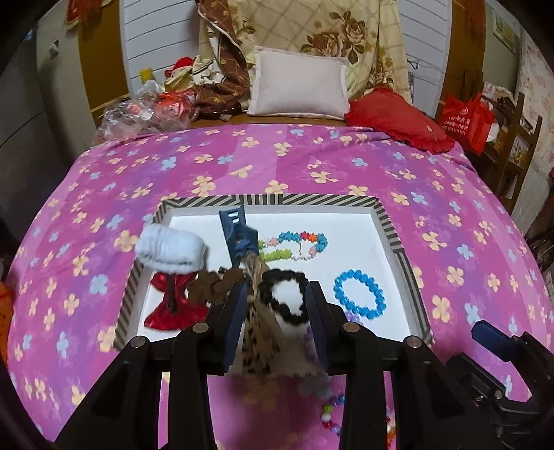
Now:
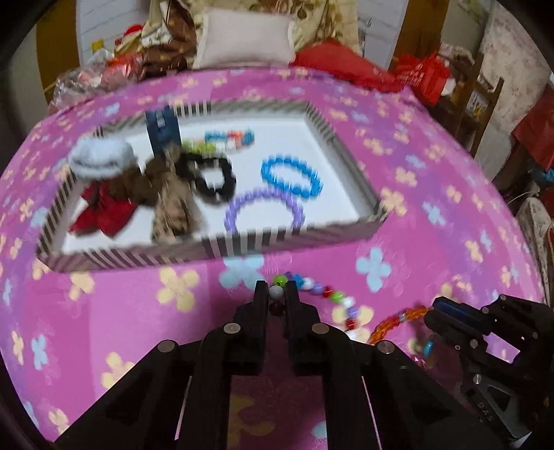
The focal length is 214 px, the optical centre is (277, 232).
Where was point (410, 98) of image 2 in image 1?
[460, 157]
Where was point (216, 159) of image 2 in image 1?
[294, 274]
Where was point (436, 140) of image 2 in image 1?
[484, 213]
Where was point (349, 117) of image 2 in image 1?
[409, 201]
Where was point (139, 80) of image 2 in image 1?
[192, 120]
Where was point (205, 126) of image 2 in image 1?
[276, 216]
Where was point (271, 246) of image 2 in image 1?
hidden
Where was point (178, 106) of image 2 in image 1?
[248, 194]
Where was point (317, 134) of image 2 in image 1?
[383, 237]
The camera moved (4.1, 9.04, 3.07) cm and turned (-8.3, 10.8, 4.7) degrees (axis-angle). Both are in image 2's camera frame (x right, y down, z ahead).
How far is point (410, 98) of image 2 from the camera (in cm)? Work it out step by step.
Match in image 1: (460, 157)
Lens distortion: too large to triangulate
Estimated depth: about 54.1 cm
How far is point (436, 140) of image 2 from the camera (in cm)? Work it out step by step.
Match in image 1: (484, 213)
Lens distortion: too large to triangulate
Estimated depth: about 40.0 cm
